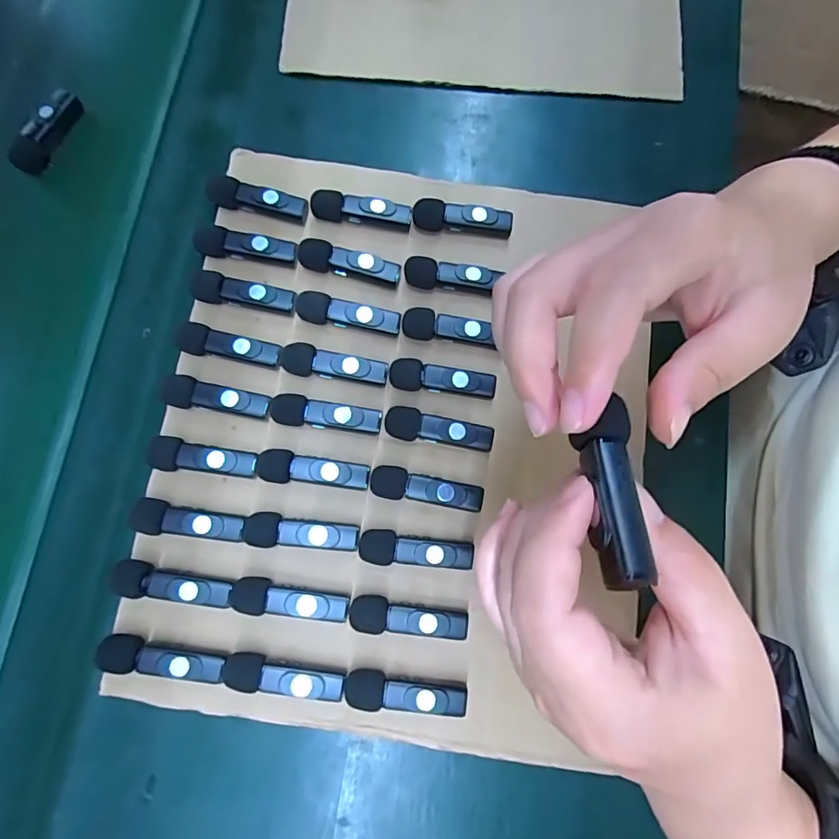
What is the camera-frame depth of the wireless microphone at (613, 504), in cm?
15.3
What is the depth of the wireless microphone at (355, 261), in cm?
31.6
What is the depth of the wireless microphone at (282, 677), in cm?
26.8
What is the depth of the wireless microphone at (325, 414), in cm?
29.7
